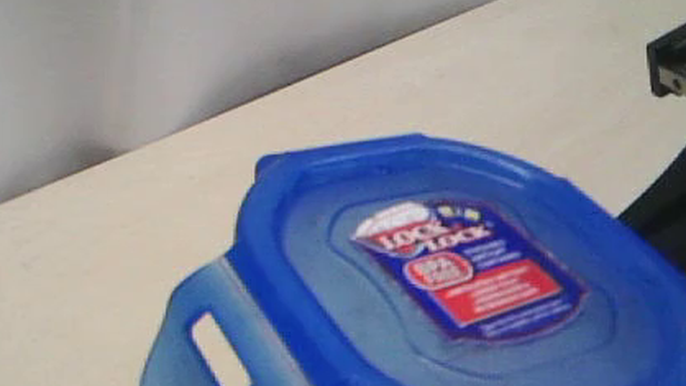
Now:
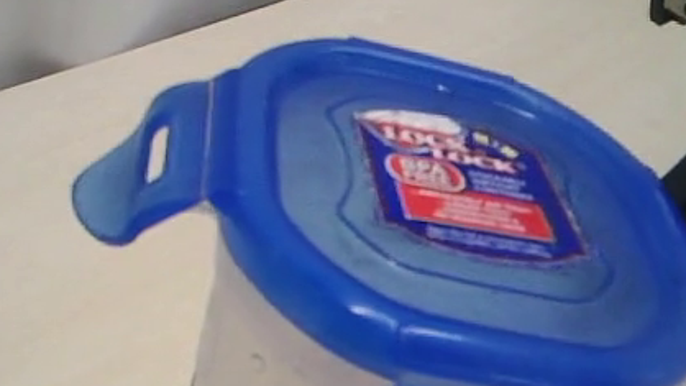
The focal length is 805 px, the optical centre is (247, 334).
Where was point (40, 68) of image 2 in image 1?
[98, 154]
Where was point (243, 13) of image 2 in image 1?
[287, 86]
